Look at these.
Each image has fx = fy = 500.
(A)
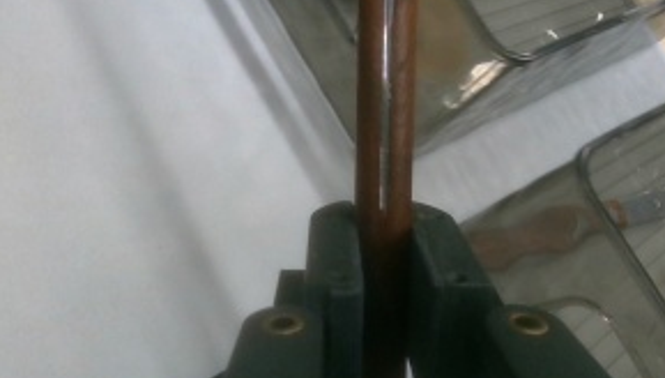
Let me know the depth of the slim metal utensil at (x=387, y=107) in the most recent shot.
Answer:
Along the camera's viewing axis, the slim metal utensil at (x=387, y=107) in the most recent shot is 8.5cm out.
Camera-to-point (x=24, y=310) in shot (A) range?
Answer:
The distance between the lens and point (x=24, y=310) in shot (A) is 13.1cm.
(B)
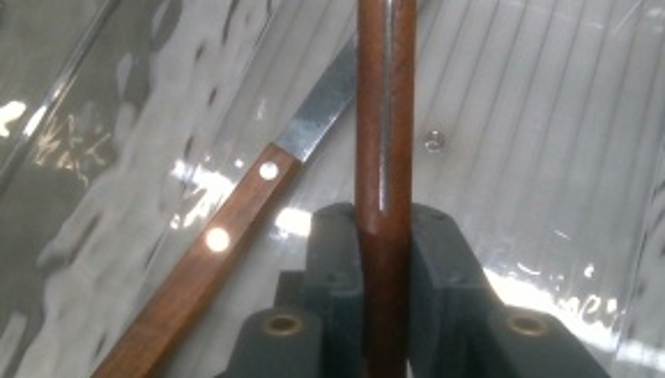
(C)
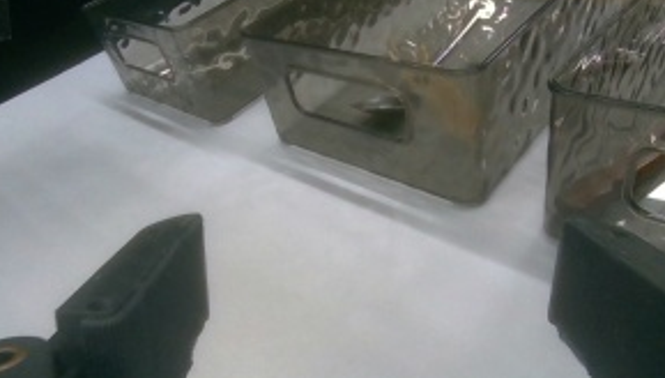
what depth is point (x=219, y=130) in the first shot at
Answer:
The distance from the camera to point (x=219, y=130) in the first shot is 17.5cm.
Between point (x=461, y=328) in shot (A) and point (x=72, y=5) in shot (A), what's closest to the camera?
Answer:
Of point (x=461, y=328) in shot (A) and point (x=72, y=5) in shot (A), the lower depth value goes to point (x=461, y=328) in shot (A).
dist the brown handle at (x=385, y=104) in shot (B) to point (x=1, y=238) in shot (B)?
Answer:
In the real scene, the brown handle at (x=385, y=104) in shot (B) and point (x=1, y=238) in shot (B) are separated by 8.0cm, point to point.
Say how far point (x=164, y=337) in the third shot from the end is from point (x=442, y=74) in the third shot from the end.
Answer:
Measured in 3D, the distance from point (x=164, y=337) in the third shot from the end to point (x=442, y=74) in the third shot from the end is 11.0cm.
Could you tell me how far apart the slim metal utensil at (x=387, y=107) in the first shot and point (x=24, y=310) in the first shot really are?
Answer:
The direct distance between the slim metal utensil at (x=387, y=107) in the first shot and point (x=24, y=310) in the first shot works out to 11.2cm.
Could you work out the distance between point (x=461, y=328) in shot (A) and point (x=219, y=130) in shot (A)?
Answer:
From point (x=461, y=328) in shot (A) to point (x=219, y=130) in shot (A) it is 12.6cm.
